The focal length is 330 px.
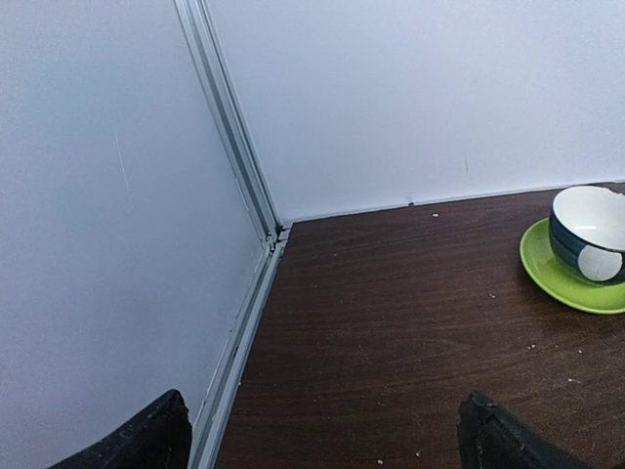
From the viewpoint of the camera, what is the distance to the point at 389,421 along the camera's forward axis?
211 millimetres

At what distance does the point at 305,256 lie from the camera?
408 millimetres

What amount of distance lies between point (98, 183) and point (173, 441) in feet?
0.669

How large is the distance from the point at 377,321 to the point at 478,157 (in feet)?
0.951

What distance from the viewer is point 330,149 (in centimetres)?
44.7

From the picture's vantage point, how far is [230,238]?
0.401 meters

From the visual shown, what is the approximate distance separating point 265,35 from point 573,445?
520 millimetres

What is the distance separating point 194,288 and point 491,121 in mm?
427

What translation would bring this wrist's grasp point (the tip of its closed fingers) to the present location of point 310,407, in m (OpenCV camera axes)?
(-0.009, 0.075, 0.143)

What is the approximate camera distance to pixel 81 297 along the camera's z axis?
0.582 feet

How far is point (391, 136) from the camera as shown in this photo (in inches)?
16.73

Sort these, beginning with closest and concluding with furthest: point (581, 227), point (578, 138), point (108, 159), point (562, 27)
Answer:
point (108, 159)
point (581, 227)
point (562, 27)
point (578, 138)

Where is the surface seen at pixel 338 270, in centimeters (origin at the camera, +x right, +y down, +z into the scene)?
(2.0, 2.9, 37.0)

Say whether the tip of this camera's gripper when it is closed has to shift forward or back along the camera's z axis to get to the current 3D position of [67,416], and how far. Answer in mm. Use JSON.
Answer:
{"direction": "forward", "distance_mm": 47}

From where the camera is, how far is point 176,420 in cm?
8.5

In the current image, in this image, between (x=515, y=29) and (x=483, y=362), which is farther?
(x=515, y=29)

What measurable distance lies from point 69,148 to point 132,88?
0.100m

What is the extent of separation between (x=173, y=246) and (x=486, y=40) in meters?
0.445

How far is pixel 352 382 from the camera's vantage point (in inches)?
9.71

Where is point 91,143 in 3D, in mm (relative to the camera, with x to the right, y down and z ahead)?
(-174, -77, 199)

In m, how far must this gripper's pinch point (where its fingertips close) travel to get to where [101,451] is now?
0.065

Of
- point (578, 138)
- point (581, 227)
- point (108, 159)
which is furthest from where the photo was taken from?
point (578, 138)

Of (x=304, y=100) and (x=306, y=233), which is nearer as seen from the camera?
(x=304, y=100)

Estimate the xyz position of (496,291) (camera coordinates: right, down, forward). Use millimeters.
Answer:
(168, 45, 281)

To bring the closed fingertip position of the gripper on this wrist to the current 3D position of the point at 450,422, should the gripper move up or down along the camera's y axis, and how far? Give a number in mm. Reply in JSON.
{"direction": "down", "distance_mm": 72}

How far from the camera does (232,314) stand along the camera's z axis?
0.367 meters

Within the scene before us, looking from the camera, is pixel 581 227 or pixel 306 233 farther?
pixel 306 233
